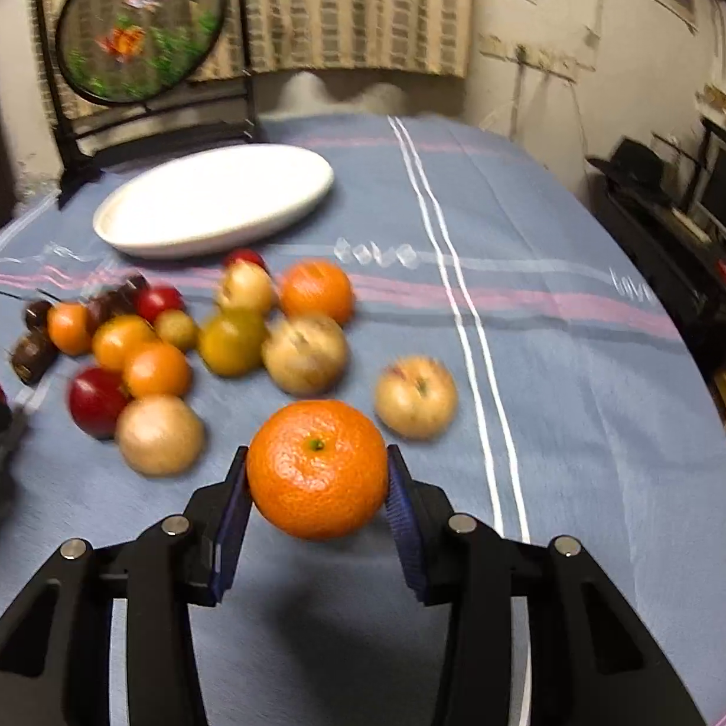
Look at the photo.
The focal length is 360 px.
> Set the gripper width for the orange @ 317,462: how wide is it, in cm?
Around 4.1 centimeters.
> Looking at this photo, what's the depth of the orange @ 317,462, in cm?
Around 9.5 centimeters.
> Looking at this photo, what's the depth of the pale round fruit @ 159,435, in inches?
Around 5.9 inches.
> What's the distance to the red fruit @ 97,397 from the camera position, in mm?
Around 163 millimeters.
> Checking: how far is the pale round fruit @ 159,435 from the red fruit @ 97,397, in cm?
Around 4.7 centimeters.
